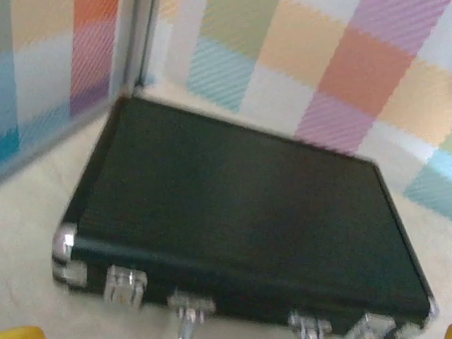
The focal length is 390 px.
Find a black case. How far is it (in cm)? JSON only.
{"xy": [246, 227], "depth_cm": 30.8}
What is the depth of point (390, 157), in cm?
54.0
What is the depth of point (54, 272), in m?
0.27
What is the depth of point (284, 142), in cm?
42.4
